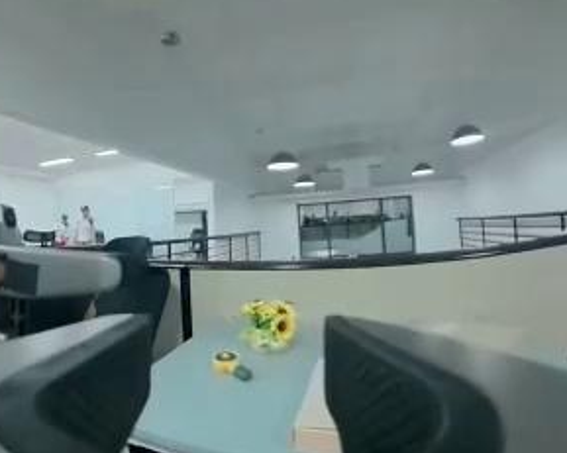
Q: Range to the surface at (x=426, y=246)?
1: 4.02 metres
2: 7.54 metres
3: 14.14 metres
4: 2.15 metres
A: 2
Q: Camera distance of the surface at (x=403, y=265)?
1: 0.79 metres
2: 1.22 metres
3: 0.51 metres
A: 2
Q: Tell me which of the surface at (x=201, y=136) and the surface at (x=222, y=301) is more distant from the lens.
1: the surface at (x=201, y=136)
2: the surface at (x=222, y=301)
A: 1
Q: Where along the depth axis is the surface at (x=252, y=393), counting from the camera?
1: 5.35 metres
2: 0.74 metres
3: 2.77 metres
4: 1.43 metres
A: 2
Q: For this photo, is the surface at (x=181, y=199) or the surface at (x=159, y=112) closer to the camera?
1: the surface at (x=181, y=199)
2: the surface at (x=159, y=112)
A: 2
